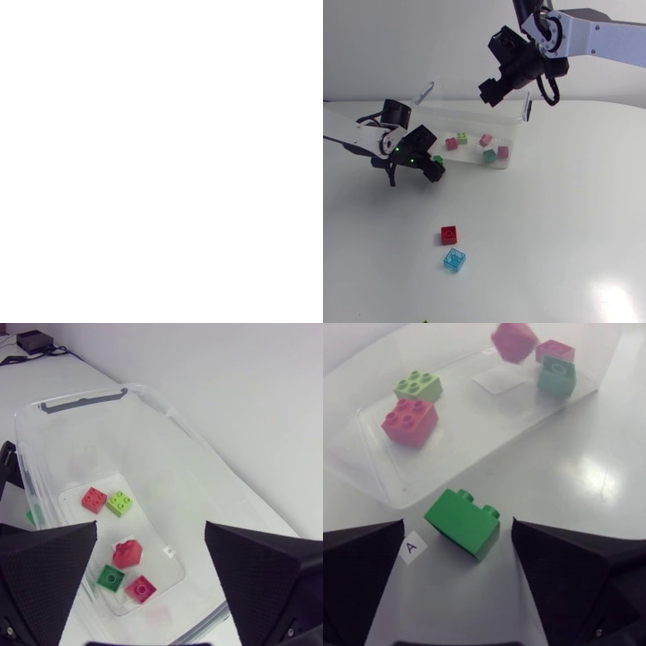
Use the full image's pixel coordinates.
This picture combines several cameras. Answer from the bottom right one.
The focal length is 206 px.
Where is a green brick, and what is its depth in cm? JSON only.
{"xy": [465, 520], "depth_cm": 8.8}
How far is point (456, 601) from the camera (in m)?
0.098
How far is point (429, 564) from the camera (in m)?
0.112
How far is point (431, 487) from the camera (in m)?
0.139
